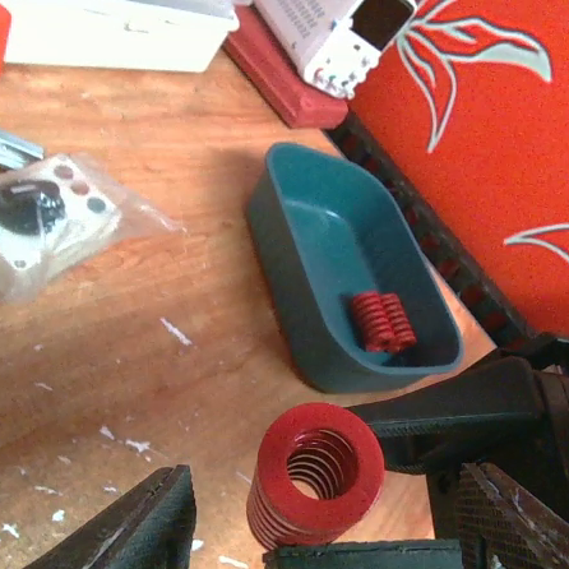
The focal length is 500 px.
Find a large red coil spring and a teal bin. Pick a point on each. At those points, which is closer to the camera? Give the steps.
Large red coil spring: at (319, 447), depth ≈ 12.5 cm
Teal bin: at (333, 239), depth ≈ 53.8 cm
Compare the depths: 12.5 < 53.8
Closer: large red coil spring
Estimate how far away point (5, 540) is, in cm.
23.6
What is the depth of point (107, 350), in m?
0.320
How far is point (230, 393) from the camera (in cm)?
35.7
